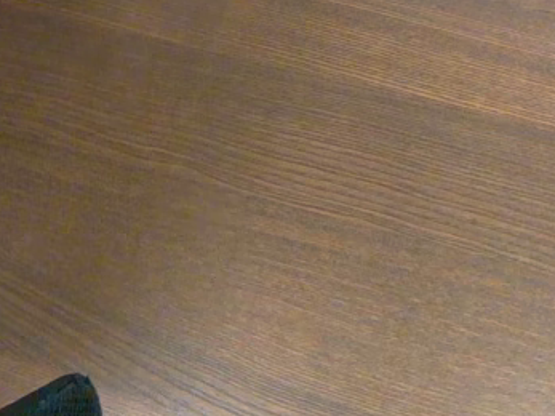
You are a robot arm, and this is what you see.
What's the range from the camera to the point at (352,247)? Use millimetres.
384
If you measured straight from the point at (93,100) to the point at (431,258) with a ruler, what would you get? Use millimetres.
307
Between the point at (431,258) and the point at (93,100), which is further from where the shot was taken?
point at (93,100)
Compute the depth of the point at (269,263) in camera coordinates. Use millimetres.
399
Depth of the point at (71,338) from the viewer? Use millimetres.
432
